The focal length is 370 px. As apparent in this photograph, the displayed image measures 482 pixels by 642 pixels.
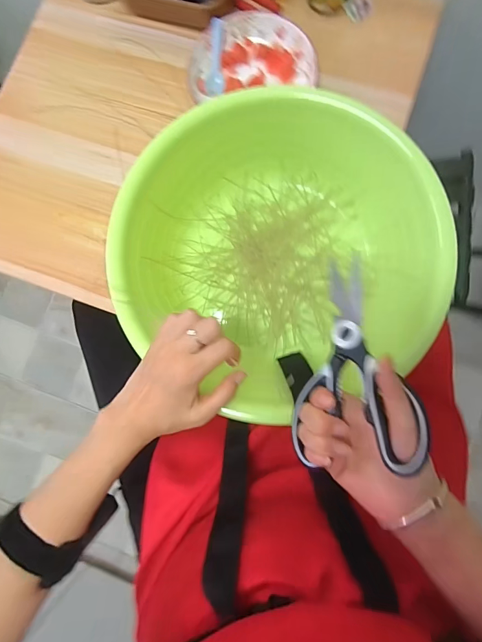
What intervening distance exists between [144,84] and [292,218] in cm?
31.1

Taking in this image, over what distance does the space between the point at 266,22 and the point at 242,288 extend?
382 mm

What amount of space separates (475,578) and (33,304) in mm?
1113

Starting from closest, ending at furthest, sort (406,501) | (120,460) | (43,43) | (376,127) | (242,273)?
(406,501)
(120,460)
(376,127)
(242,273)
(43,43)

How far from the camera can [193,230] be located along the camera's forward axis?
1.595ft

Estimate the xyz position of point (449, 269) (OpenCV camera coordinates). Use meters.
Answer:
(0.218, -0.055, 0.381)

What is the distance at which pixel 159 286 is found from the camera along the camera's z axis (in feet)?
1.462

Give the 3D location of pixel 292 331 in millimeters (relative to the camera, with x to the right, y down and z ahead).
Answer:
(68, 12, 485)

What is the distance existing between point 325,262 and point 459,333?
643mm

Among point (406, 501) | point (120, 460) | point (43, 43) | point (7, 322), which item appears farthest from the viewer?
point (7, 322)

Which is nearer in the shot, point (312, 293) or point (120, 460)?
point (120, 460)

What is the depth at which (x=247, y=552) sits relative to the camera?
0.352 m

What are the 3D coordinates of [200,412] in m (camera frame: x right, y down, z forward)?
(-0.033, 0.075, 0.315)

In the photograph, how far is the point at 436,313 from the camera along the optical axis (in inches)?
14.87

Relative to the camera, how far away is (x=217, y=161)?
18.16 inches

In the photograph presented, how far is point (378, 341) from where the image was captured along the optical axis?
43.6 cm

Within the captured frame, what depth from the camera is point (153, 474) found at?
1.526 ft

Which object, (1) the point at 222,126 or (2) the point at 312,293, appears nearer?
(1) the point at 222,126

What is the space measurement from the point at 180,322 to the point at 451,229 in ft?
0.969

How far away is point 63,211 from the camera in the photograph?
0.528 metres

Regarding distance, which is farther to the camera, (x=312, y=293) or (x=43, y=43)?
(x=43, y=43)

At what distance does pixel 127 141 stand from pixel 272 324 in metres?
0.341

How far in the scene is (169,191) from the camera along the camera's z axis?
43.1cm
